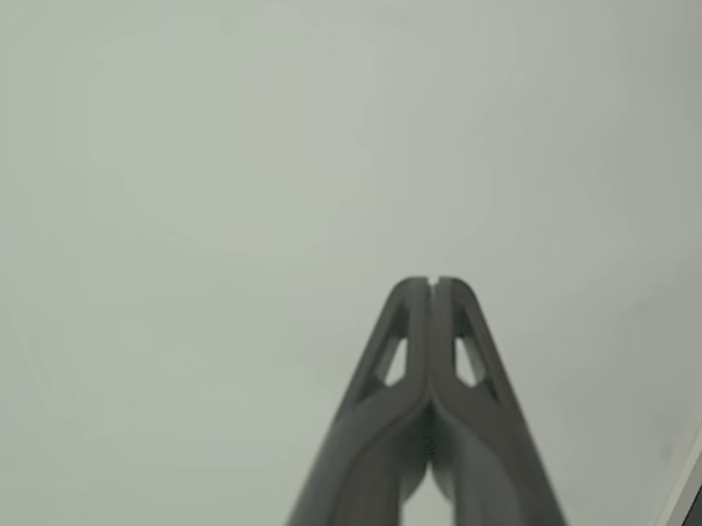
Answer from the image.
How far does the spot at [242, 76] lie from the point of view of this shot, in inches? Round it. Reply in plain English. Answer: The spot at [242, 76] lies at roughly 22 in from the camera.
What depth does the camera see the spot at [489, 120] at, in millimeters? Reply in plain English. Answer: The spot at [489, 120] lies at roughly 559 mm from the camera.
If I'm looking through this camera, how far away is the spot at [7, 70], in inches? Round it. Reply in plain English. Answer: The spot at [7, 70] sits 22 in from the camera.
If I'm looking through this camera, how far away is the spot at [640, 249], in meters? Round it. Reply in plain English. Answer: The distance from the camera to the spot at [640, 249] is 0.61 m.
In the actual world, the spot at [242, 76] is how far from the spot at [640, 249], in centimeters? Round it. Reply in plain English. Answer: As the crow flies, the spot at [242, 76] to the spot at [640, 249] is 39 cm.
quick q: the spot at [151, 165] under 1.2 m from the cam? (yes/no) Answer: Yes.
